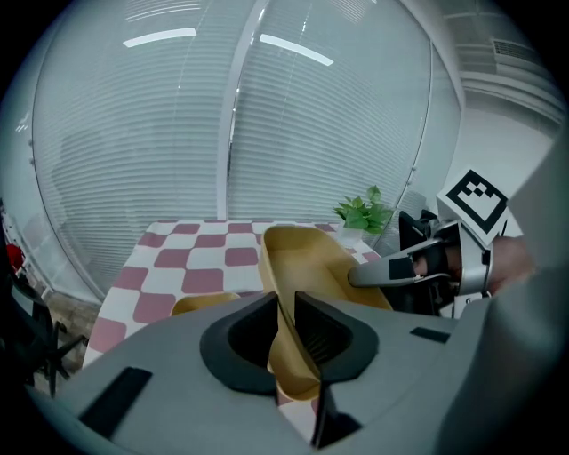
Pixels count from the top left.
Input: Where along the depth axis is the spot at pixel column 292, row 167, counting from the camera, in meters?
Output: 0.47 meters
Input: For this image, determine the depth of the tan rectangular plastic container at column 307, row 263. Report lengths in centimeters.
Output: 19 centimeters
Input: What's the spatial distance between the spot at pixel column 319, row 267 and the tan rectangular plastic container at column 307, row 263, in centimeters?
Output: 2 centimeters
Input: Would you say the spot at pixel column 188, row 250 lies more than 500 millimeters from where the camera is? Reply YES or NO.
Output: NO
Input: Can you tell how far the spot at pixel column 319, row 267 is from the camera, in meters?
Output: 0.19 meters
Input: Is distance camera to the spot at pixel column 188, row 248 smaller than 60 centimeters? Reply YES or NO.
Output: YES
